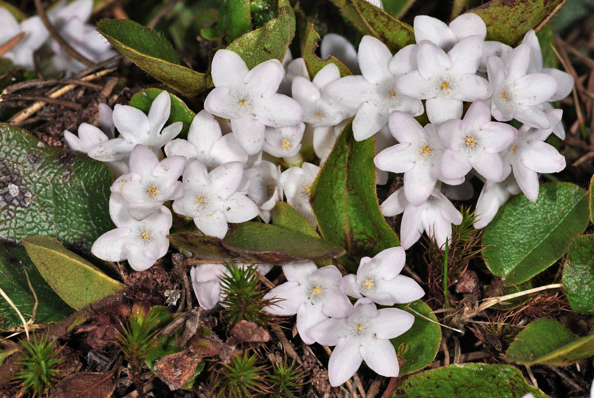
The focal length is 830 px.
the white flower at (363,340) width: 1.4 centimeters.
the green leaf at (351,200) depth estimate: 14.0 centimeters.
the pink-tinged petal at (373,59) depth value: 14.0 centimeters.
